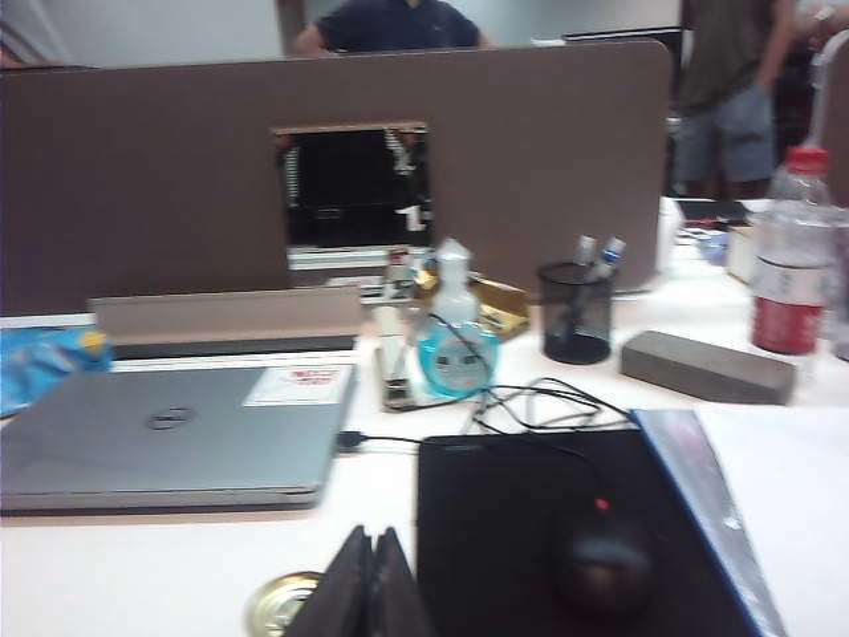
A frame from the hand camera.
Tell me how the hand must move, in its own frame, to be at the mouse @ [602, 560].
right by 106 millimetres, down by 229 millimetres and forward by 170 millimetres
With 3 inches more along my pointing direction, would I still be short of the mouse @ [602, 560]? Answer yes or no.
yes
